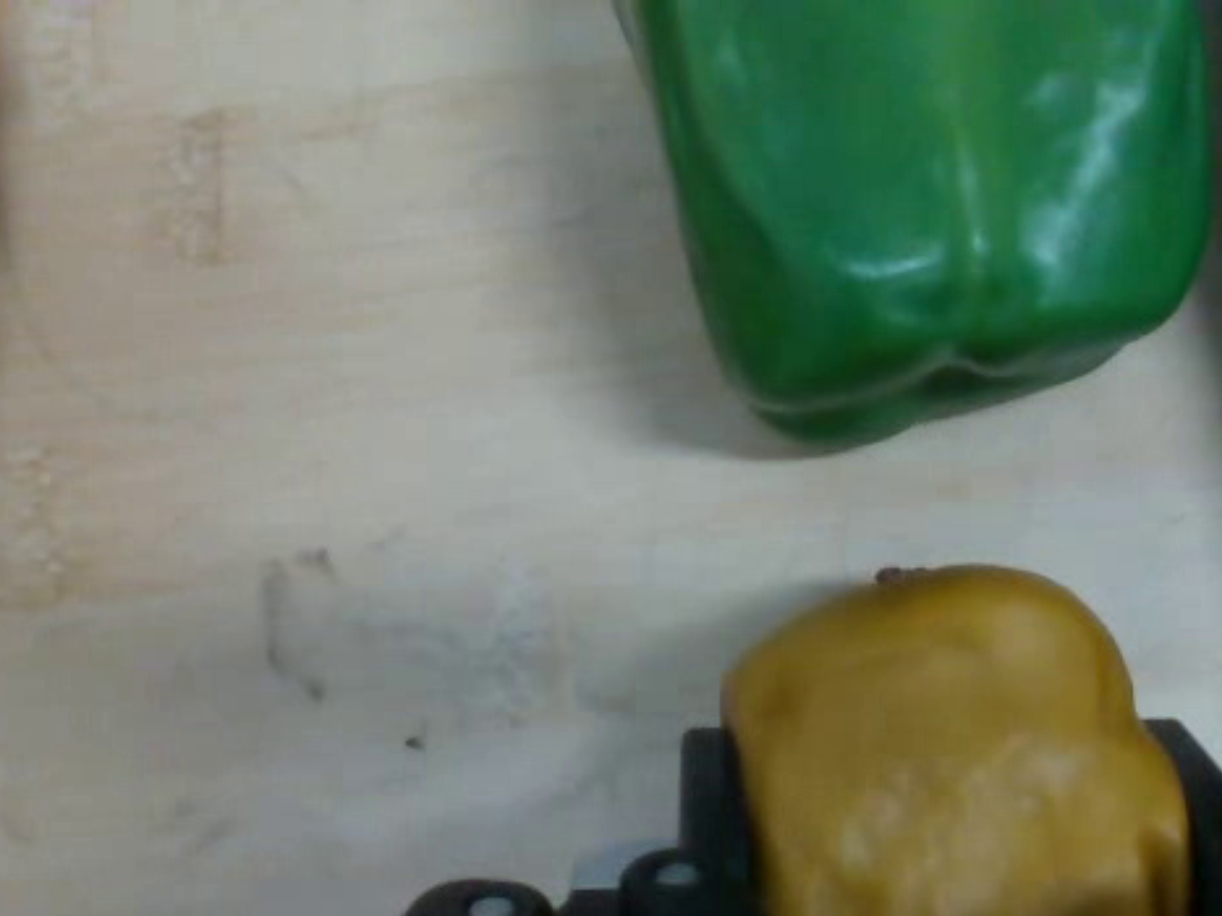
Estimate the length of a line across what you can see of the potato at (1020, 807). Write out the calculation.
True span ≈ 4.4 cm
Edge pixels: (754, 819), (1183, 800)
Span in pixels = sqrt((1183 - 754)^2 + (819 - 800)^2) = 429 px
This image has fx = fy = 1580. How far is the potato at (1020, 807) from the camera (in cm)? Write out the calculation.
Distance from the camera = focal length * true span / span in pixels = 1580 * 4.4 / 429 = 16.2 cm
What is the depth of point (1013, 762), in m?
0.165
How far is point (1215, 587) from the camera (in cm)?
21.8
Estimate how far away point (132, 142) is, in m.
0.239
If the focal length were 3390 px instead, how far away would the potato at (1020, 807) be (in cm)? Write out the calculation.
Distance from the camera = focal length * true span / span in pixels = 3390 * 4.4 / 429 = 34.8 cm
